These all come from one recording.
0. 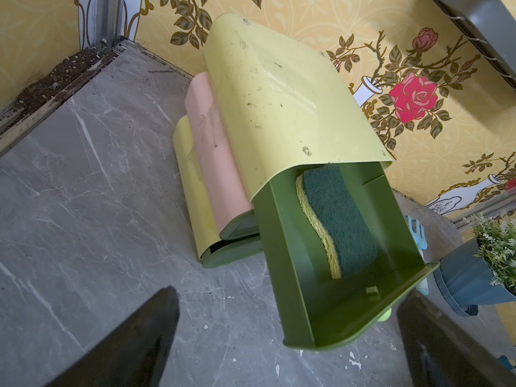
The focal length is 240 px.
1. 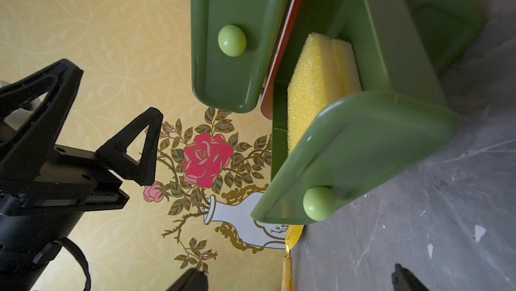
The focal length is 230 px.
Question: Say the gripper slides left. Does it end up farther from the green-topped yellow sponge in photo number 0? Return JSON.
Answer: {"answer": true}

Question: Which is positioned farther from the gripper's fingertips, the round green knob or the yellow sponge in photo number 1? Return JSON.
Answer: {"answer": "round green knob"}

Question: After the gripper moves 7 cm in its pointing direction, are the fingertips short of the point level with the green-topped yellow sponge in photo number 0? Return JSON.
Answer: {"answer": true}

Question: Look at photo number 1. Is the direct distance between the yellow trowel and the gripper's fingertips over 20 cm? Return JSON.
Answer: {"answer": true}

